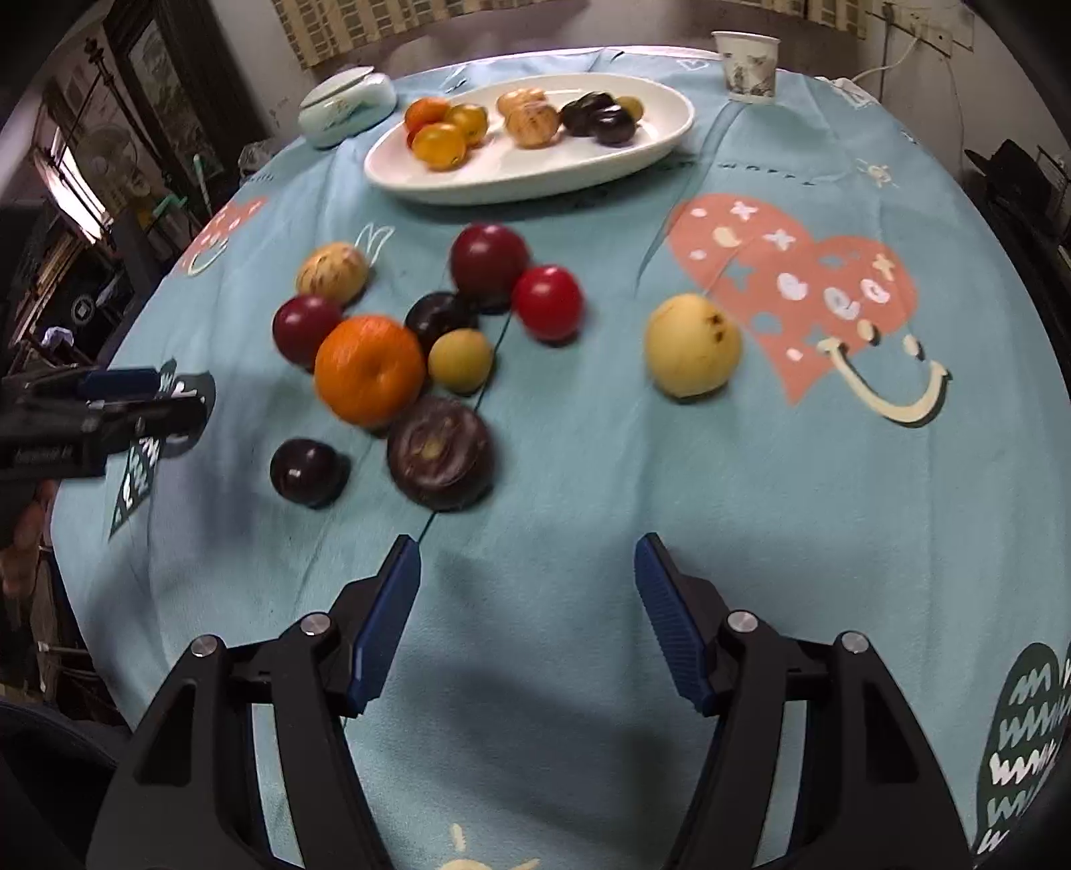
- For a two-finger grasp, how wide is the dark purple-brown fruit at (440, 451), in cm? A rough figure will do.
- about 4 centimeters
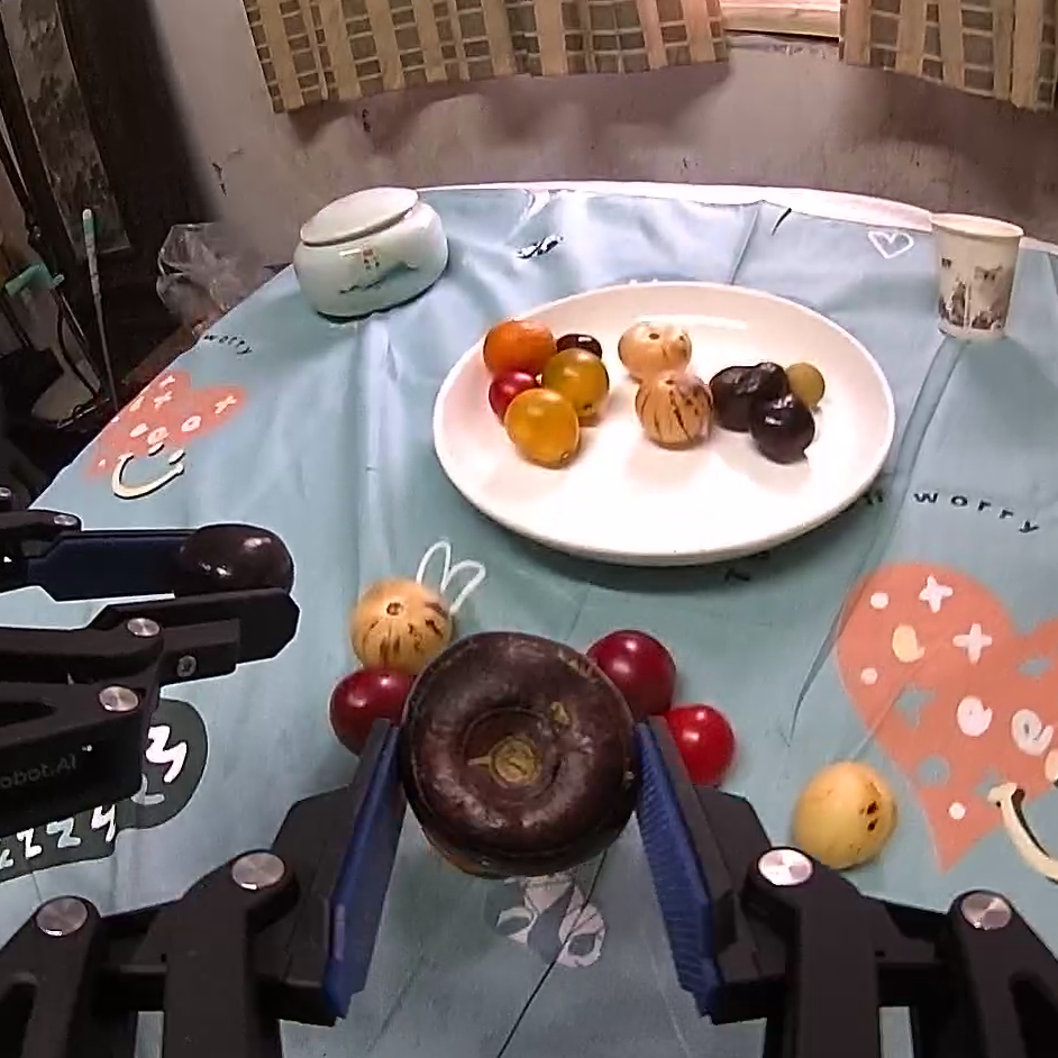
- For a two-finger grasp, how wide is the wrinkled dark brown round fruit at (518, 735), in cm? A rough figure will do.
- about 4 centimeters
